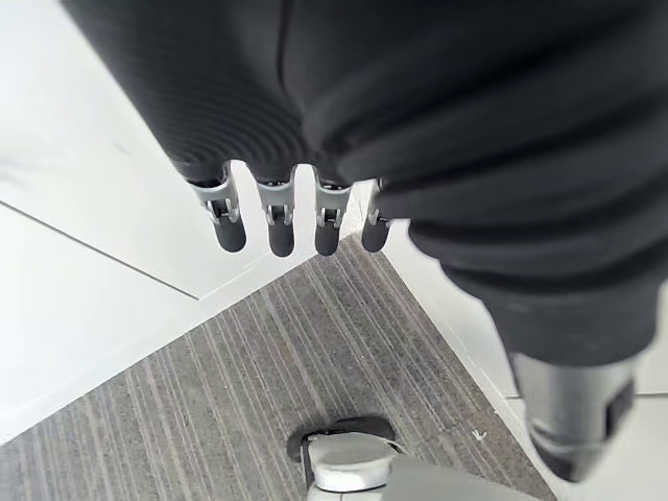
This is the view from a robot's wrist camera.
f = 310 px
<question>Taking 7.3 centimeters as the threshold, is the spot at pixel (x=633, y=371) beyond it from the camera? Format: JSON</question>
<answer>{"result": true}</answer>
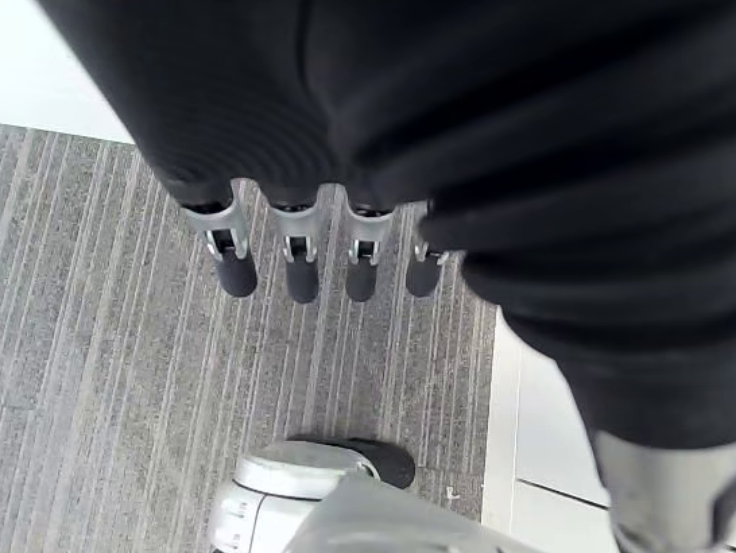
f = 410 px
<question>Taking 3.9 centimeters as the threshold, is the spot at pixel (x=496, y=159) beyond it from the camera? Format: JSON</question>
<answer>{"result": true}</answer>
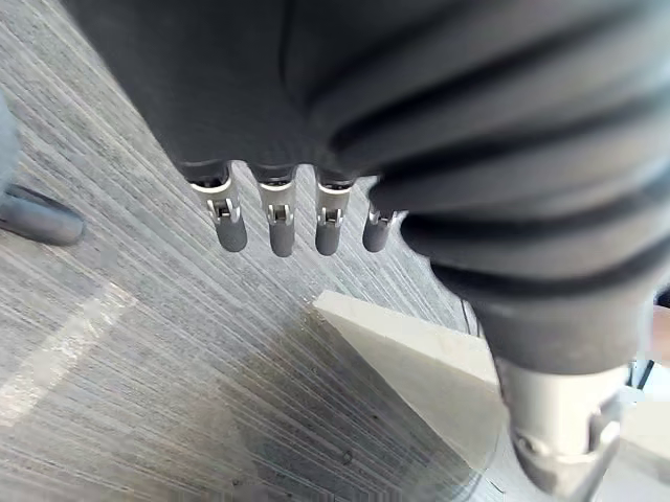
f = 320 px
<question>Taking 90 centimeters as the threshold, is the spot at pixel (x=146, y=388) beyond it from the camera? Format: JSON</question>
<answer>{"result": false}</answer>
